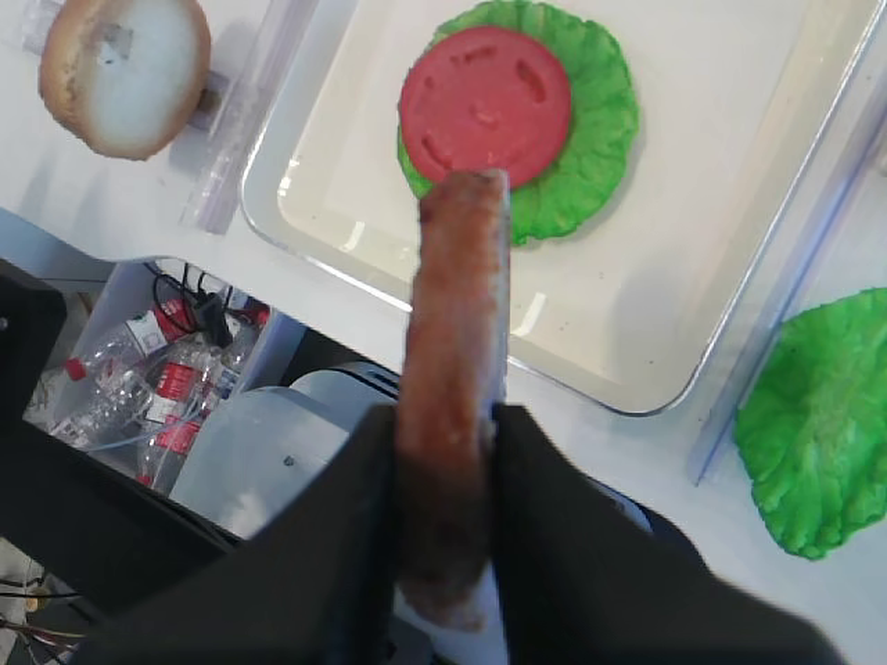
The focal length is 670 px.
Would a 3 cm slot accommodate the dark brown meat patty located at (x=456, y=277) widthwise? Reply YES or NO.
YES

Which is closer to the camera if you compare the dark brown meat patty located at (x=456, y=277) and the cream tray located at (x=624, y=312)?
dark brown meat patty

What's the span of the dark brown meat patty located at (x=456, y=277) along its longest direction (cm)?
7.6

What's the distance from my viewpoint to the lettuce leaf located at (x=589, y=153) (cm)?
32.5

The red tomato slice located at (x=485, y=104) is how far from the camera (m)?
0.329

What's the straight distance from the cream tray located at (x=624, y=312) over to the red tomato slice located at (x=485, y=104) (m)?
0.125

